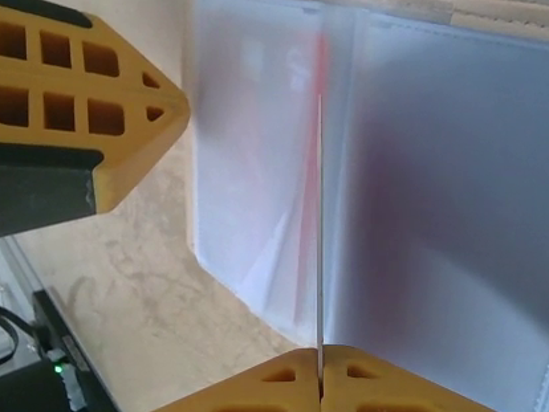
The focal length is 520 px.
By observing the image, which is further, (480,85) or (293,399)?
(480,85)

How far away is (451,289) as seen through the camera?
0.117 m

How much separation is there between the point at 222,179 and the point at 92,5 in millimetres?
127

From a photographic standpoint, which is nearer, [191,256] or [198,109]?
[198,109]

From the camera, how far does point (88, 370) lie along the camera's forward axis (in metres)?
0.426

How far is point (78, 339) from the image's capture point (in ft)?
1.439

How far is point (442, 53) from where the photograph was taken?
0.342ft

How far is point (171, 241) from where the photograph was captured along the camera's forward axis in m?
0.240

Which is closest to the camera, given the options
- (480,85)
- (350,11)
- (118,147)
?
(480,85)

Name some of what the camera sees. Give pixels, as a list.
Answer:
- clear plastic card holder (497, 200)

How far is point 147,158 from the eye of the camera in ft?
0.507

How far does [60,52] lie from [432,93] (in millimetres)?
103

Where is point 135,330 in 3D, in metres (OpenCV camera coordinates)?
(-0.080, 0.072, 0.314)

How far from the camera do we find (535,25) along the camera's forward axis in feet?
0.289

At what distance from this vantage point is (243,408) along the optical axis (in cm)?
7.4

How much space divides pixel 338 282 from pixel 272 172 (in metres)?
0.039

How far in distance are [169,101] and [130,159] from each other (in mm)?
24

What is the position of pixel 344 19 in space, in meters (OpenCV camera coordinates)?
(0.017, -0.045, 0.123)
